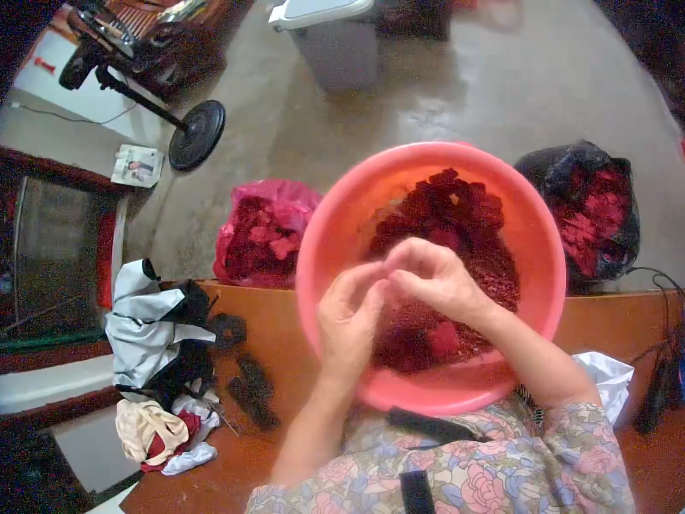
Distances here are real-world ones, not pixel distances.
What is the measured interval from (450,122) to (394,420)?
2.950 ft

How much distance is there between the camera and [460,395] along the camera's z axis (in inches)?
12.06

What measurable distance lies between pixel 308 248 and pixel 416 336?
0.208m

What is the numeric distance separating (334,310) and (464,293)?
13.2cm

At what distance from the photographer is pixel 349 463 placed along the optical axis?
8.62 inches

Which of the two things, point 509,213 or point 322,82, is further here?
point 322,82

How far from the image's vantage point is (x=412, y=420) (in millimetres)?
268

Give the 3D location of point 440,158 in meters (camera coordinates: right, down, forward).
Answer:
(0.125, -0.129, 0.310)

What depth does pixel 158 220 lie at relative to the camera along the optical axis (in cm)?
112.8

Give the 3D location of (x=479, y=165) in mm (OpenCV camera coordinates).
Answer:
(181, -125, 306)

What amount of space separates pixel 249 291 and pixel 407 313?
16.11 inches

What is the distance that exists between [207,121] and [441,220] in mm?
1199

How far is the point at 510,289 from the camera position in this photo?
0.342 metres

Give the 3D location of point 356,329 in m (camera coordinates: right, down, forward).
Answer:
(0.013, 0.071, 0.254)

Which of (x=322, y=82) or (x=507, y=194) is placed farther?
(x=322, y=82)

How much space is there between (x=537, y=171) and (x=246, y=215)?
0.839 meters

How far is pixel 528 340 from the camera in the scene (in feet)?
0.721

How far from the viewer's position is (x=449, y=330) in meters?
0.374

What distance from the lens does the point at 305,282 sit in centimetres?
31.3

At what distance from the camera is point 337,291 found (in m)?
0.261
